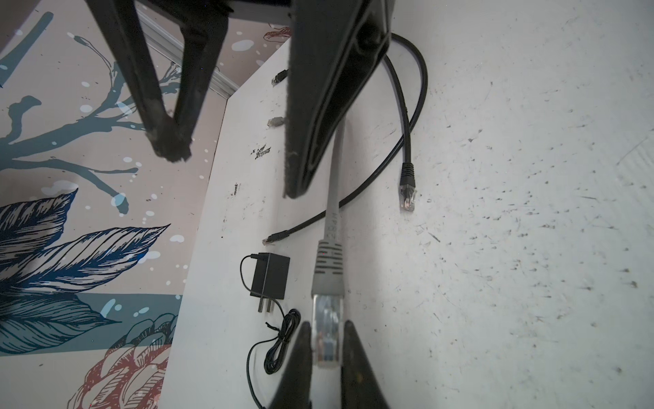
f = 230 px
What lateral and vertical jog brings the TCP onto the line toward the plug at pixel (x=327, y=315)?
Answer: The move is 2 mm to the right and 15 mm up.
